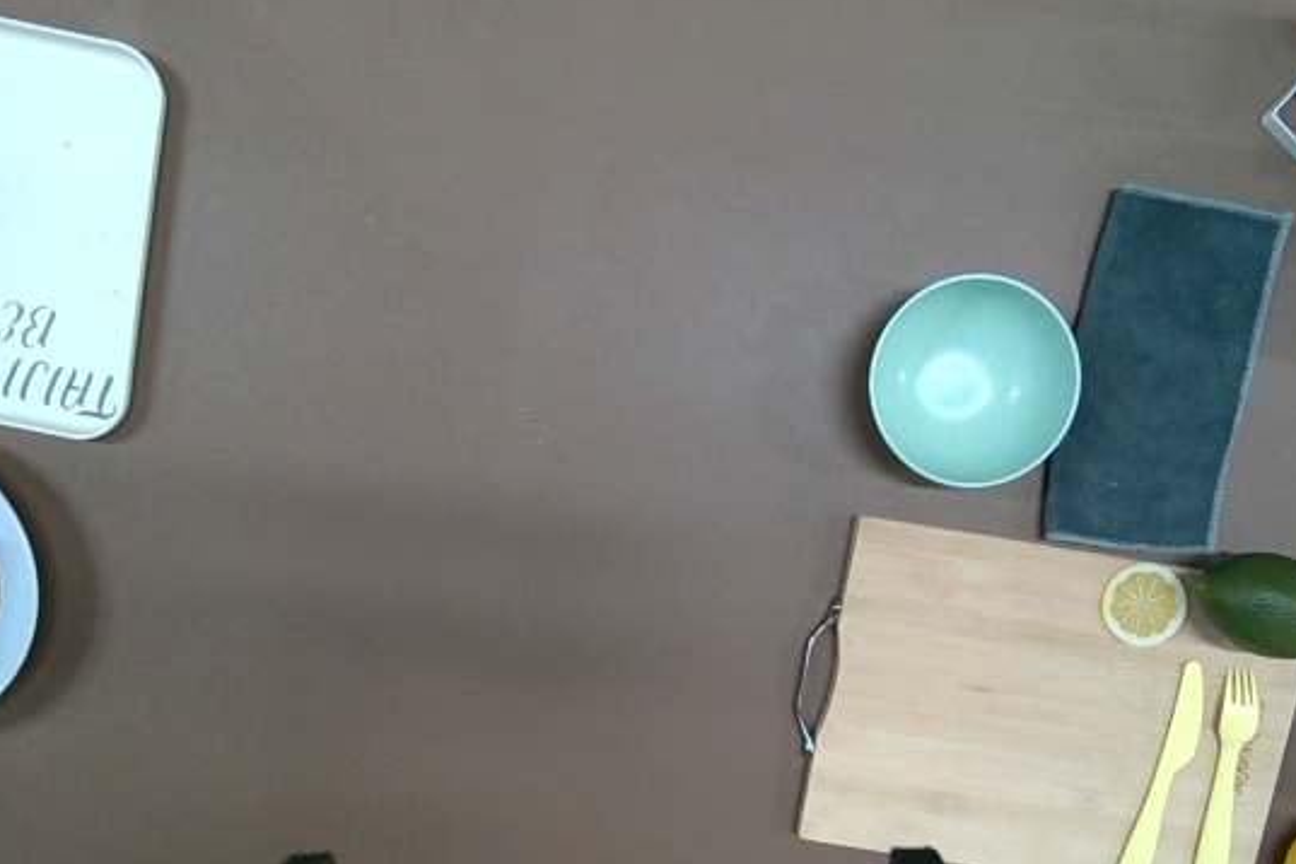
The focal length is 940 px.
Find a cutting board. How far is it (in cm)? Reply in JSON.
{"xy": [993, 727], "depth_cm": 65.2}
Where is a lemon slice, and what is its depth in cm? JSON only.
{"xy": [1142, 599], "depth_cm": 63.8}
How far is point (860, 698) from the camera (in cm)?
65.2
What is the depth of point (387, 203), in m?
0.62
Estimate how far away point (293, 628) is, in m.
0.66
